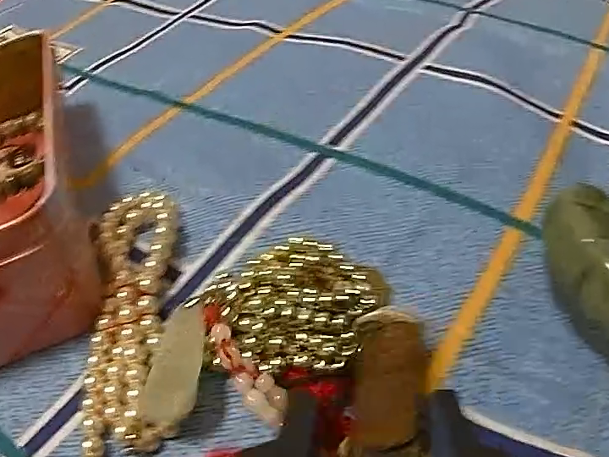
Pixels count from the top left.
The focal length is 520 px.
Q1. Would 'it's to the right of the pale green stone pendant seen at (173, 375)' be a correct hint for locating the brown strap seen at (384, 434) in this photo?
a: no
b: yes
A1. b

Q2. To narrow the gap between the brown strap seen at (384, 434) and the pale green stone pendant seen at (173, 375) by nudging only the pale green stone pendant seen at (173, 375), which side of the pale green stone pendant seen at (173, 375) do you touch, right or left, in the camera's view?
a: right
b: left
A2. b

